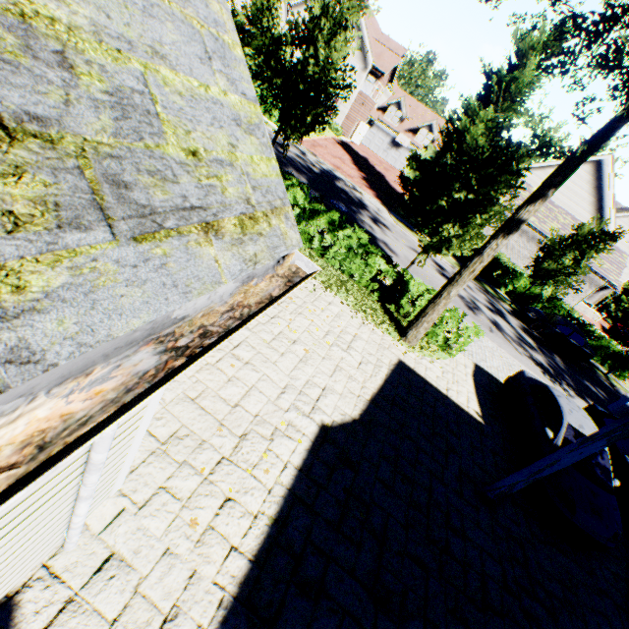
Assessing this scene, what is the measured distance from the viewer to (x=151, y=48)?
132cm

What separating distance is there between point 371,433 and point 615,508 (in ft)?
19.8

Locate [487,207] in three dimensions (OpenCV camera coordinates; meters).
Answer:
(6.27, -3.85, 11.37)

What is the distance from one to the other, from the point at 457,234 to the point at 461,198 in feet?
4.23

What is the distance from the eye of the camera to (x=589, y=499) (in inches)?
270

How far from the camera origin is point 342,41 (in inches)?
453

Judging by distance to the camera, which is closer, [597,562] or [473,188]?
[597,562]

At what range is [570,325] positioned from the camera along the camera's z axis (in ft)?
66.5

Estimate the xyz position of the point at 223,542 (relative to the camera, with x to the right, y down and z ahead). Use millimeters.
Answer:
(-1081, 2706, 3740)

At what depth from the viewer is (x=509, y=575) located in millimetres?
5570

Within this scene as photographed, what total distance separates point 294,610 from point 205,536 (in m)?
1.32

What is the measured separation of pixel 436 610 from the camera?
4.46 metres

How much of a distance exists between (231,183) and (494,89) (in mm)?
27438

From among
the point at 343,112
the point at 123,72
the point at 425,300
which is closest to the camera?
the point at 123,72

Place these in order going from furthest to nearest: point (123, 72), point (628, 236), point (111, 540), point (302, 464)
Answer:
point (628, 236) > point (302, 464) > point (111, 540) > point (123, 72)

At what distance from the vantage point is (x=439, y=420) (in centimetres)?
789

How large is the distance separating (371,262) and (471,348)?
223 inches

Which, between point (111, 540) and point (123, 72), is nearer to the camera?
point (123, 72)

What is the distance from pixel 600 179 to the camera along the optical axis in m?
28.5

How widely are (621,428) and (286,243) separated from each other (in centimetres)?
654

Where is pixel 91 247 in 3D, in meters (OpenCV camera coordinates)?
(-0.69, -0.21, 0.98)

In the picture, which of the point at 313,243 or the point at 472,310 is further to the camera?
the point at 472,310

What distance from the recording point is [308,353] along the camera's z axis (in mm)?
7086
